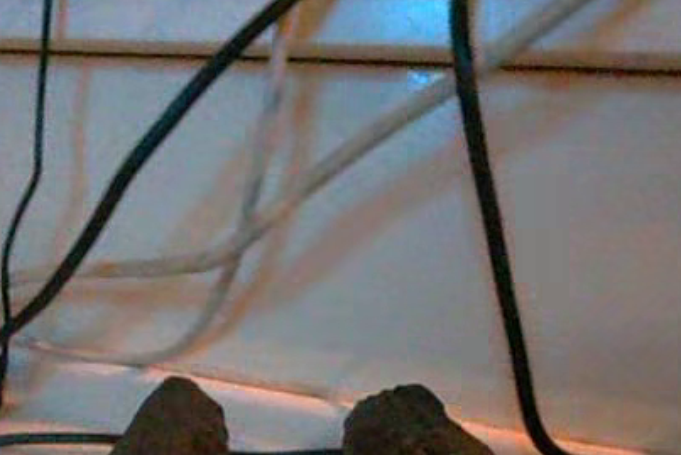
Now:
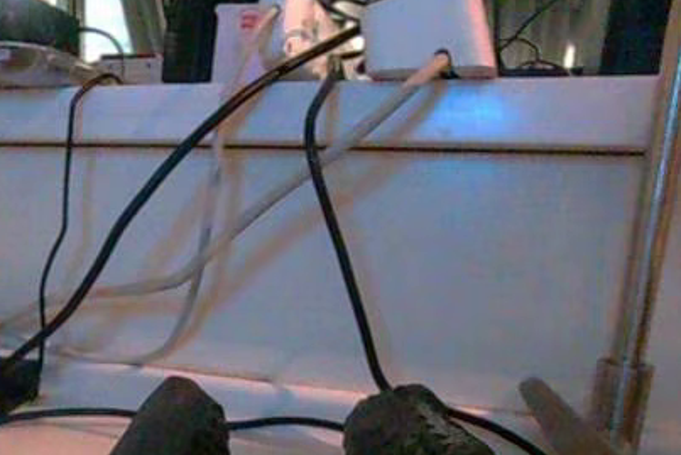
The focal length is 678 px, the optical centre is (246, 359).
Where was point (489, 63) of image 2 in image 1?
out of view
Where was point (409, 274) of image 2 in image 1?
[563, 262]
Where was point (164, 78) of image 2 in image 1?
out of view
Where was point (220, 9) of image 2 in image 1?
out of view
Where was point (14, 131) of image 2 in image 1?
out of view
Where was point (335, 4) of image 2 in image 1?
out of view
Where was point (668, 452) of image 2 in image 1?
out of view
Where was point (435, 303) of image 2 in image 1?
[597, 305]
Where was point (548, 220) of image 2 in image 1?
out of view
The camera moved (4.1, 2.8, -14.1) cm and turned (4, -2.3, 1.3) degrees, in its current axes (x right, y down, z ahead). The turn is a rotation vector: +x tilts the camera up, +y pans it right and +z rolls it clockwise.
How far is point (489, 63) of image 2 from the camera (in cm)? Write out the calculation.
Match in image 1: out of view, so can't triangulate
Estimated depth ≈ 35.6 cm
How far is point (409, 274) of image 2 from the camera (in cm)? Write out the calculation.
Match in image 1: (563, 262)
Lens distortion: small
Without the rotation = (563, 262) rotated by (-4, 2.3, -1.3) degrees = (592, 301)
Parallax in x = 592 - 409 = 183 px
Pixels from centre = 592 - 246 = 346 px
Depth = (focal length · move right - pixels from centre · move ahead) / parallax = (678 · 4.1 - 346 · (-14.1)) / 183 = (2779.8 - (-4878.6)) / 183 = 7658.4 / 183 = 41.8 cm
